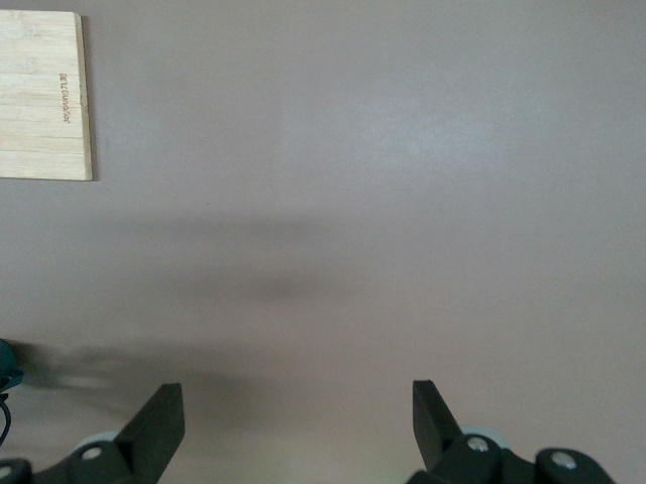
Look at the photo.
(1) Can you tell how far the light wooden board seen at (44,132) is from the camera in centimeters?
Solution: 59.1 cm
